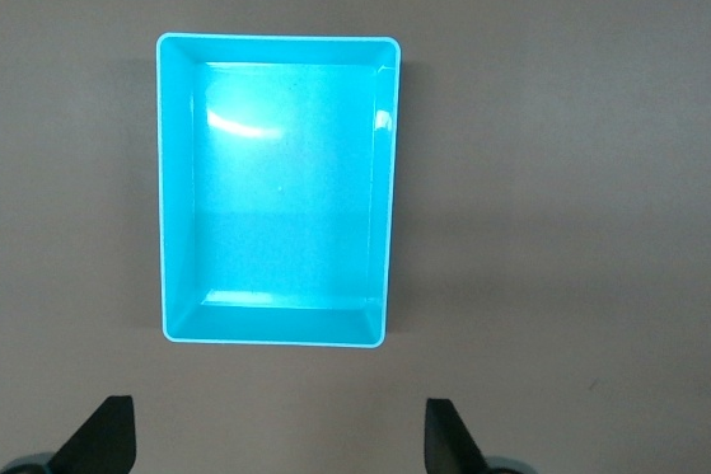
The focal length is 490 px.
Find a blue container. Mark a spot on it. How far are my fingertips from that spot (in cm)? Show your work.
Where the fingertips would meet: at (279, 426), depth ≈ 16.4 cm
Blue container: at (279, 123), depth ≈ 59.6 cm
Forward = object depth - fingertip depth = 59.6 - 16.4 = 43.2 cm
Right of the fingertips ≈ -2.8 cm
Down from the fingertips ≈ -20.3 cm
Total distance = √(forward² + right² + down²) = √(43.2² + (-2.8)² + (-20.3)²) = 47.8 cm
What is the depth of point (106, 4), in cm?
57.4
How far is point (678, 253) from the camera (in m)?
0.618
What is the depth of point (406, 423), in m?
0.659
